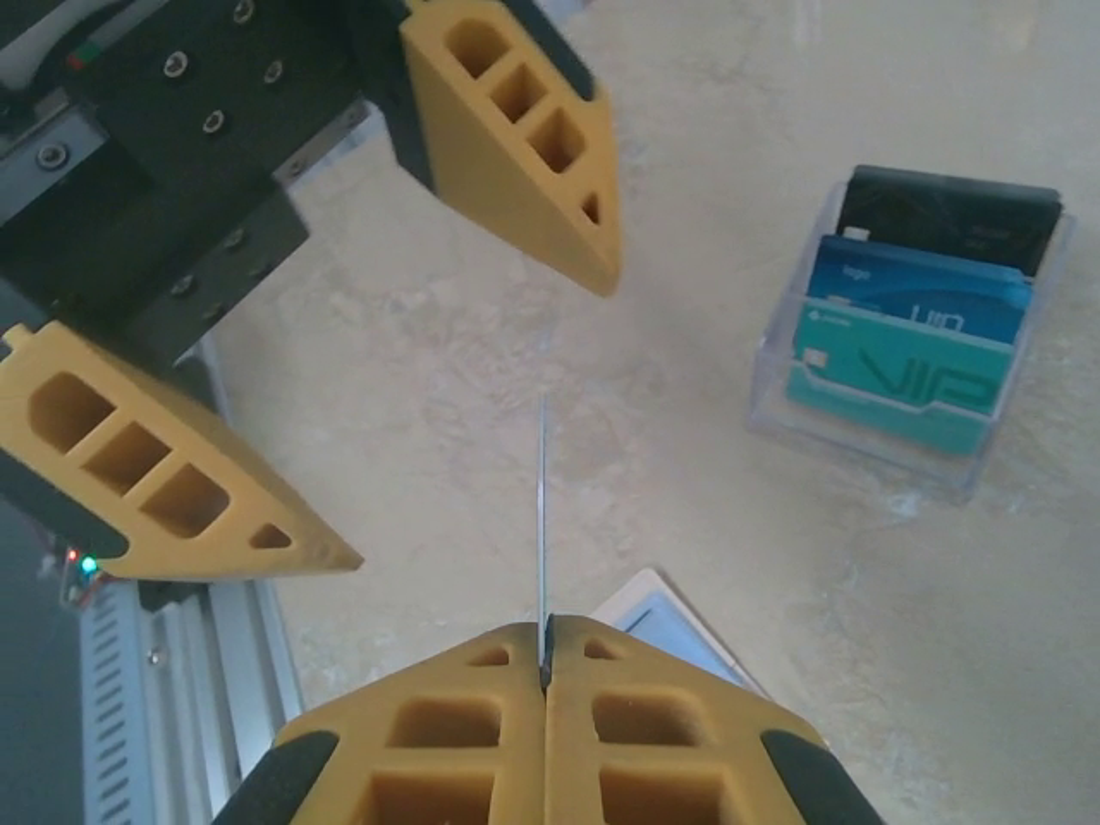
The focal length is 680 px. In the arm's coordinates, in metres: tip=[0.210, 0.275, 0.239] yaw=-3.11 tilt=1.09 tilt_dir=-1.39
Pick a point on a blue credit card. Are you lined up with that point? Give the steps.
Blue credit card: pixel (980, 299)
Spot straight below the gripper: (708, 799)
Error right in the image ≈ 0.145 m
Error up in the image ≈ 0.181 m
Image right, in the arm's axes = (cos(yaw), sin(yaw)) = (cos(-3.11), sin(-3.11)) = (-1.000, -0.032)
Image up, in the arm's axes = (-sin(yaw), cos(yaw)) = (0.032, -1.000)
Move = error right × image right + error up × image up = 0.145 × (-1.000, -0.032) + 0.181 × (0.032, -1.000) = (-0.139, -0.186) m
Goal = tip + move = (0.210, 0.275) + (-0.139, -0.186) = (0.071, 0.089) m
Length of the move = √((-0.139)² + (-0.186)²) = 0.232 m
Lined up (within 0.02 m)? 0.232 ≥ 0.02, so no
